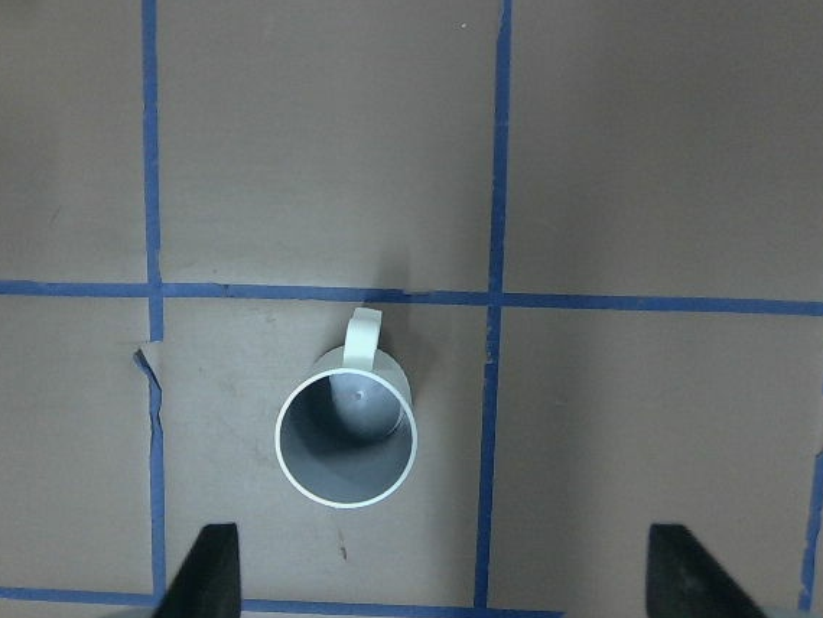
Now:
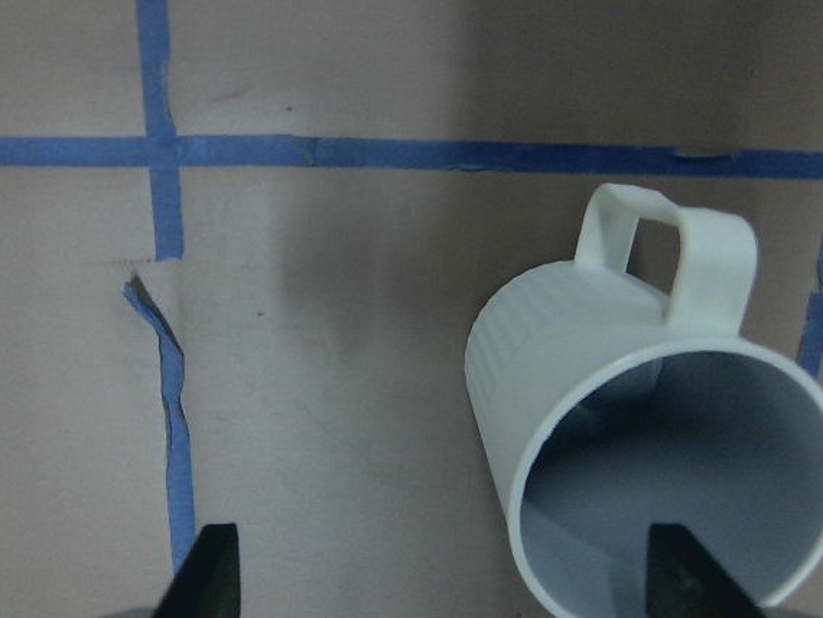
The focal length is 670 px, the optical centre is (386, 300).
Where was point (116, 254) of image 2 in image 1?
[130, 339]
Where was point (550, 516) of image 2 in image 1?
[326, 465]
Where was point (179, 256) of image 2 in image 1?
[161, 340]
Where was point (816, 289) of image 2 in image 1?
[487, 360]
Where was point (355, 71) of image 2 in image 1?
[246, 254]
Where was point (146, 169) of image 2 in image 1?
[147, 298]
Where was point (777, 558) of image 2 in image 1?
[405, 474]
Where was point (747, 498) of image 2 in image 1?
[408, 454]
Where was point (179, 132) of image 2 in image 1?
[163, 281]
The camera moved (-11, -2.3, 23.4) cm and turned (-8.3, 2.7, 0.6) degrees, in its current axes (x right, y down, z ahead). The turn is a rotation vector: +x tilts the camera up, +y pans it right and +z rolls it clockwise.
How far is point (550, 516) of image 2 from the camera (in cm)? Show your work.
Match in image 1: (326, 465)
Lens distortion: small
With the camera's turn undone = (326, 465) rotated by (8.3, -2.7, -0.6) degrees = (297, 366)
Shift in x = 297 - 550 = -253 px
Pixels from centre = 297 - 386 = -89 px
Depth = (focal length * move right - pixels from centre * move ahead) / shift = (670 * (-11) - (-89) * 23.4) / (-253) = (-7370 - (-2082.6)) / (-253) = -5287.4 / (-253) = 20.9 cm
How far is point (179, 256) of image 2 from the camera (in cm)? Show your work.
Match in image 1: (161, 340)
Lens distortion: small
With the camera's turn undone = (161, 340) rotated by (8.3, -2.7, -0.6) degrees = (125, 245)
Shift in x = 125 - 179 = -54 px
Pixels from centre = 125 - 386 = -261 px
Depth = (focal length * move right - pixels from centre * move ahead) / shift = (670 * (-11) - (-261) * 23.4) / (-54) = (-7370 - (-6107.4)) / (-54) = -1262.6 / (-54) = 23.4 cm
